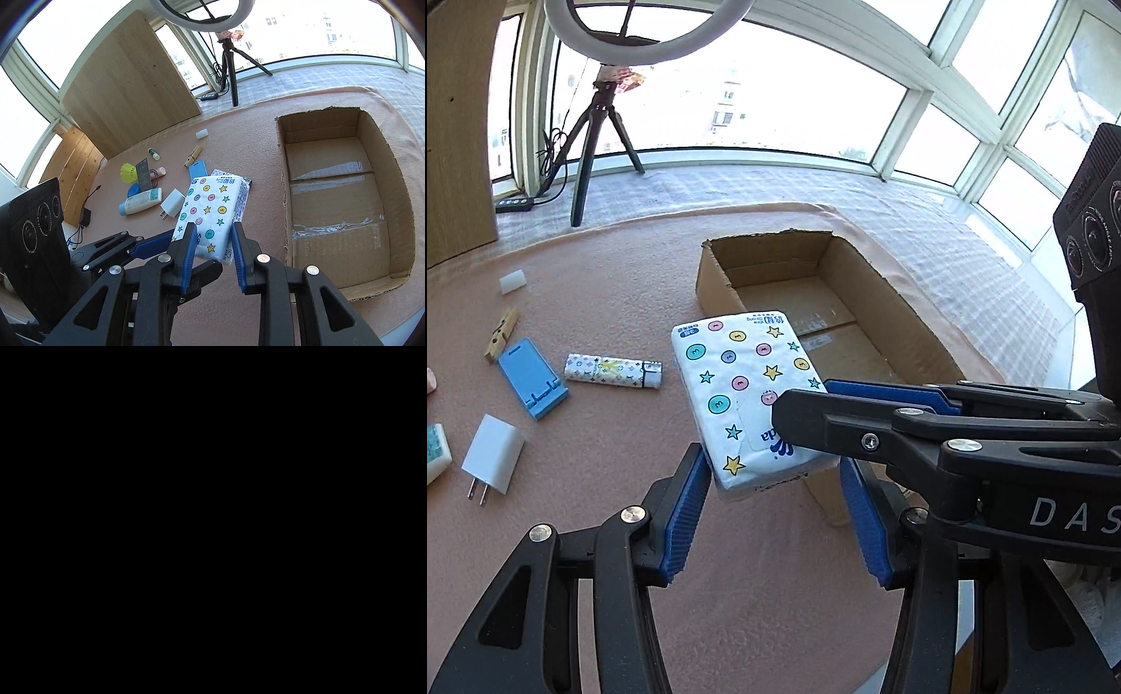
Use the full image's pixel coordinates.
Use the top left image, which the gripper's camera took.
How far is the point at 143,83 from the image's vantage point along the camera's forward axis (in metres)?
0.400

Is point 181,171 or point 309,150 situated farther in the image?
point 181,171

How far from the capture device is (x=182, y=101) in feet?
1.455

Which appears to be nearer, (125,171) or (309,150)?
(309,150)

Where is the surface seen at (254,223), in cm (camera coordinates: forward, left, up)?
(23.7, -6.2, -5.8)

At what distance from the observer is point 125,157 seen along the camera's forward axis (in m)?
0.592

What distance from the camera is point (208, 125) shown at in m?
0.416

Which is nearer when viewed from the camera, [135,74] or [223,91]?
[135,74]

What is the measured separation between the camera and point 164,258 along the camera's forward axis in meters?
0.076

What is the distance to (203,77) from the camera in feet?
1.603

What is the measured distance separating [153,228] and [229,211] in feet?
0.851

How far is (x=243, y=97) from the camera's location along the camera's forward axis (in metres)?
0.419

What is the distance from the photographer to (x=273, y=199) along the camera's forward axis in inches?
9.48

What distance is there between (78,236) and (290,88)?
2.992ft

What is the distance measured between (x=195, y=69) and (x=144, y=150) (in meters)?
0.340

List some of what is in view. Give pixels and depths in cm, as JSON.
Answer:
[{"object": "empty cardboard box", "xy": [318, 112], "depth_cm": 20.2}, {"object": "tissue pack", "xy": [213, 205], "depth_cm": 12.6}]

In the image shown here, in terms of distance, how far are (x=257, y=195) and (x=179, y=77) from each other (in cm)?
37.9

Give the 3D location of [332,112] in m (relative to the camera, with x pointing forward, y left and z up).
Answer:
(0.192, -0.191, 0.117)
